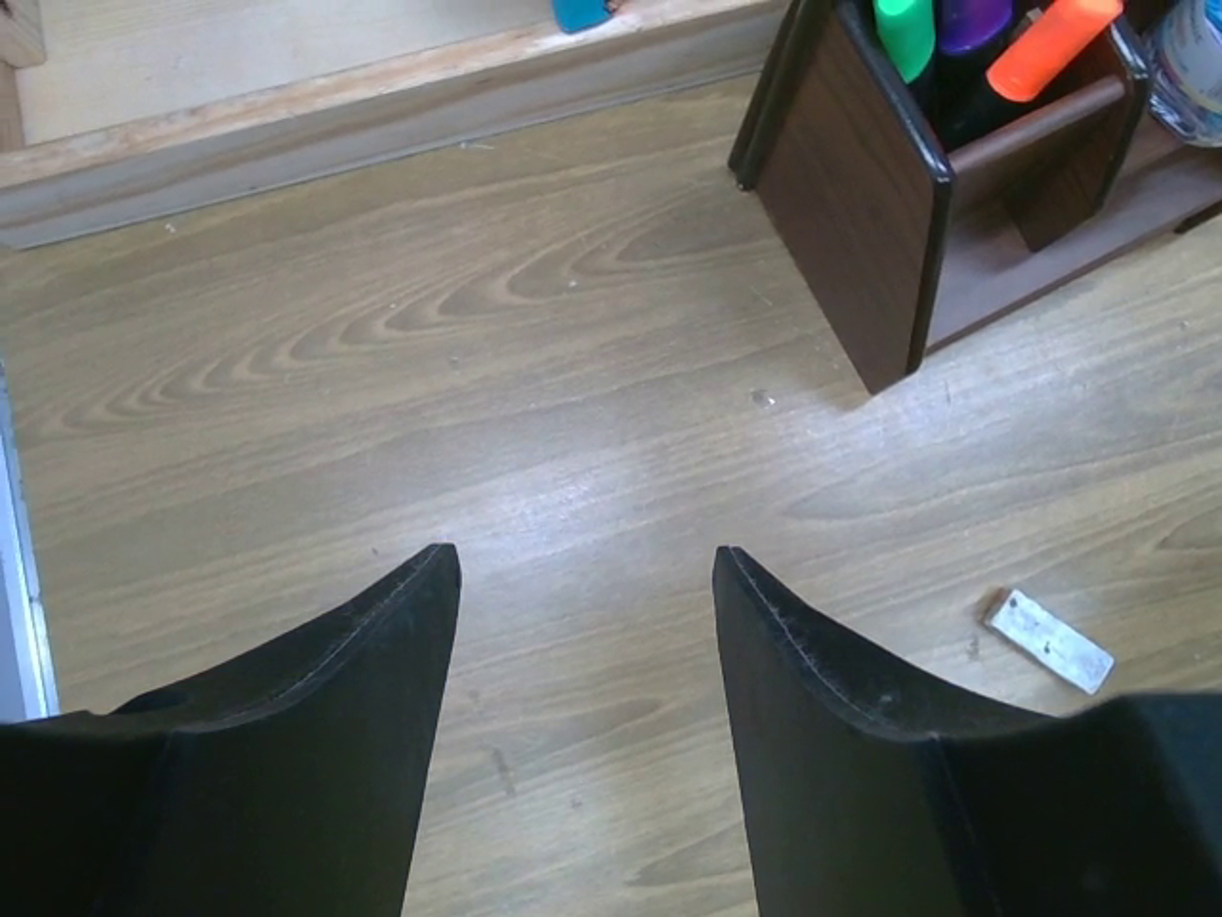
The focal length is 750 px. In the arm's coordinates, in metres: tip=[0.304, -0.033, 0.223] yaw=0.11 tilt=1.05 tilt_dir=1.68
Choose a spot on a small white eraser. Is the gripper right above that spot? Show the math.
Small white eraser: pixel (1020, 619)
Spot straight below the gripper: (609, 584)
Gap right in the picture ≈ 0.186 m
Gap up in the picture ≈ -0.019 m
Picture right, in the arm's axes = (cos(yaw), sin(yaw)) = (cos(0.11), sin(0.11)) = (0.994, 0.110)
Picture up, in the arm's axes = (-sin(yaw), cos(yaw)) = (-0.110, 0.994)
Move = gap right * picture right + gap up * picture up = 0.186 * (0.994, 0.110) + (-0.019) * (-0.110, 0.994) = (0.187, 0.002) m
Target = tip + move = (0.304, -0.033) + (0.187, 0.002) = (0.491, -0.031) m
Distance to move = sqrt(0.187^2 + 0.002^2) = 0.187 m
Lined up (within 0.02 m)? 0.187 >= 0.02, so no
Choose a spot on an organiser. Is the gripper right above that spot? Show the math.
Organiser: pixel (919, 243)
Spot straight below the gripper: (609, 584)
Gap right in the picture ≈ 0.111 m
Gap up in the picture ≈ 0.113 m
Picture right, in the arm's axes = (cos(yaw), sin(yaw)) = (cos(0.11), sin(0.11)) = (0.994, 0.110)
Picture up, in the arm's axes = (-sin(yaw), cos(yaw)) = (-0.110, 0.994)
Move = gap right * picture right + gap up * picture up = 0.111 * (0.994, 0.110) + 0.113 * (-0.110, 0.994) = (0.098, 0.125) m
Target = tip + move = (0.304, -0.033) + (0.098, 0.125) = (0.402, 0.092) m
Distance to move = sqrt(0.098^2 + 0.125^2) = 0.159 m
Lined up (within 0.02 m)? 0.159 >= 0.02, so no
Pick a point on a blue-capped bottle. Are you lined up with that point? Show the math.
Blue-capped bottle: pixel (1186, 42)
Spot straight below the gripper: (609, 584)
Gap right in the picture ≈ 0.207 m
Gap up in the picture ≈ 0.184 m
Picture right, in the arm's axes = (cos(yaw), sin(yaw)) = (cos(0.11), sin(0.11)) = (0.994, 0.110)
Picture up, in the arm's axes = (-sin(yaw), cos(yaw)) = (-0.110, 0.994)
Move = gap right * picture right + gap up * picture up = 0.207 * (0.994, 0.110) + 0.184 * (-0.110, 0.994) = (0.186, 0.206) m
Target = tip + move = (0.304, -0.033) + (0.186, 0.206) = (0.490, 0.173) m
Distance to move = sqrt(0.186^2 + 0.206^2) = 0.278 m
Lined up (within 0.02 m)? 0.278 >= 0.02, so no
